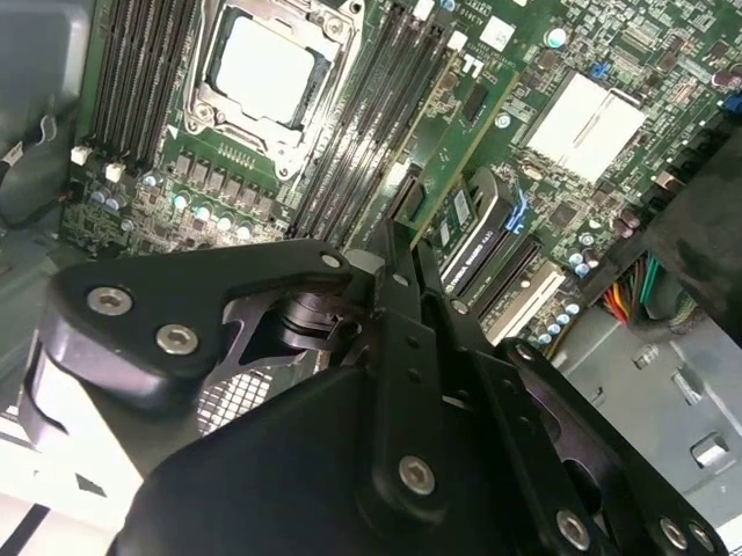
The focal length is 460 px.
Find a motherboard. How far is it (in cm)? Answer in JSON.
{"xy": [511, 127], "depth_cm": 24.4}
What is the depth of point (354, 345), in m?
0.108
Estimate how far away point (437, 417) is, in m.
0.076
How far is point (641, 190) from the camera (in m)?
0.254
